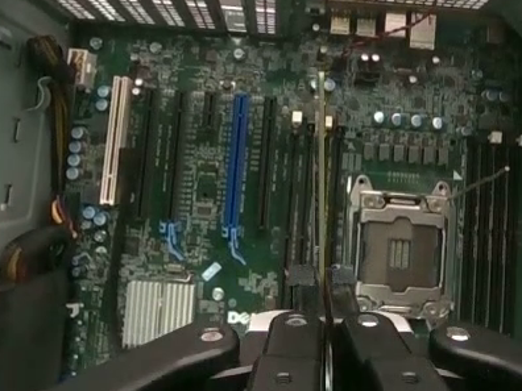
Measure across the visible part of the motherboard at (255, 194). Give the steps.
Physical size ~ 30.6 cm
Opposite edges: (66, 200), (517, 186)
Apparent size = sqrt((517 - 66)**2 + (200 - 186)**2) = 451 px
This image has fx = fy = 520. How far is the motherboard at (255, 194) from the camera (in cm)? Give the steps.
Depth = focal length * physical size / apparent size = 520 * 30.6 / 451 = 35.3 cm
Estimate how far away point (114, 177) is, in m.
0.34
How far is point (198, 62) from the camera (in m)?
0.37
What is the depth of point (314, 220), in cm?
35.0
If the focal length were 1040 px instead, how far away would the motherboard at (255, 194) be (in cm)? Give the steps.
Depth = focal length * physical size / apparent size = 1040 * 30.6 / 451 = 70.6 cm
